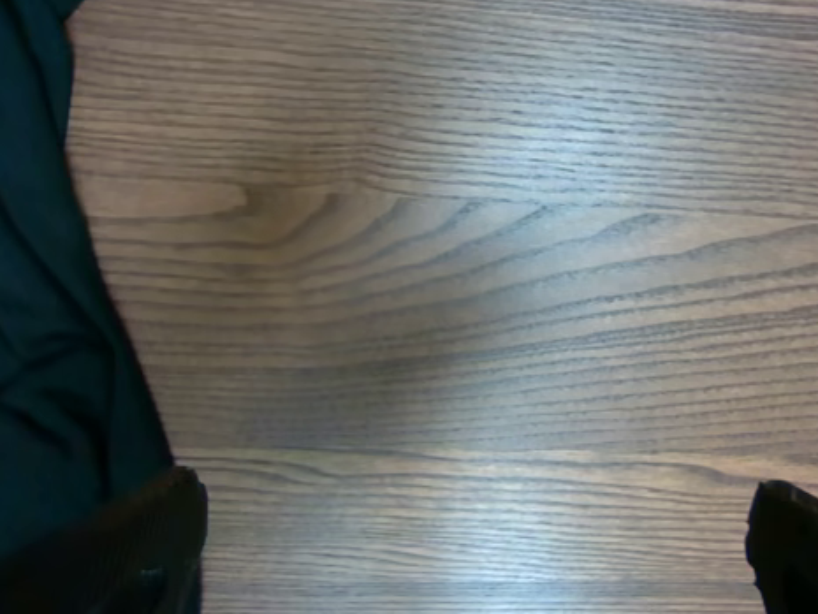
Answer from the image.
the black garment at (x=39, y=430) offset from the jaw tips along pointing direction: 12.7cm
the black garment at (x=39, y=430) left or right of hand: Left
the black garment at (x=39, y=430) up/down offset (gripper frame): 8.9cm down
